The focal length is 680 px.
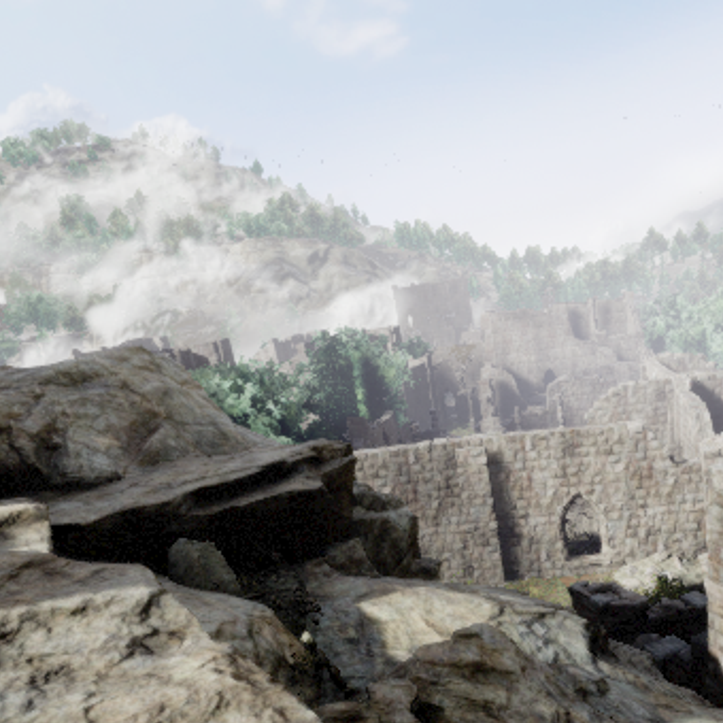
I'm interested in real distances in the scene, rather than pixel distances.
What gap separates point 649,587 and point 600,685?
20.0m

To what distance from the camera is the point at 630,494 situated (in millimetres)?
26428

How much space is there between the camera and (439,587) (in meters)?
9.22

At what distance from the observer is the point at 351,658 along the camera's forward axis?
748 centimetres

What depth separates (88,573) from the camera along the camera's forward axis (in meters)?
4.86

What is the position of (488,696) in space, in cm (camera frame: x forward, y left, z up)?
(510, -101, -272)

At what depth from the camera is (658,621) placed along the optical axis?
14807mm

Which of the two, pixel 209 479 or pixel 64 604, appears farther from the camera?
pixel 209 479

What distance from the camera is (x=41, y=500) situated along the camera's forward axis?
1000 centimetres

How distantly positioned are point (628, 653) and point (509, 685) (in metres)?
5.25

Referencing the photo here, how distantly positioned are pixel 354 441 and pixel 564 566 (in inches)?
788

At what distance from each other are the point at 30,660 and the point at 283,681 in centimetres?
314

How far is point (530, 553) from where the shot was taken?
91.4 ft

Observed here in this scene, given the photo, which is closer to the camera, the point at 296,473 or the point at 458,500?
the point at 296,473

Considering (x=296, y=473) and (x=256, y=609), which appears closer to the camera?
(x=256, y=609)

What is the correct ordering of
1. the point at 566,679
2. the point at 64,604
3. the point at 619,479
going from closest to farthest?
the point at 64,604, the point at 566,679, the point at 619,479

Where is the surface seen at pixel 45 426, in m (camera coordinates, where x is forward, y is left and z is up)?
(11.02, 4.55, -1.07)

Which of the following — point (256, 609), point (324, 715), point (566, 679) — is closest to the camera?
point (324, 715)

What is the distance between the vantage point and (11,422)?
10714 millimetres

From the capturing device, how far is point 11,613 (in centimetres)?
433

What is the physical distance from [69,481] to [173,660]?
739 cm

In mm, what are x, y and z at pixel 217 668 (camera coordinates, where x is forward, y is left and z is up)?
(3554, 750, -1626)

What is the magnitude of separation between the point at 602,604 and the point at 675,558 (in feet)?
43.6
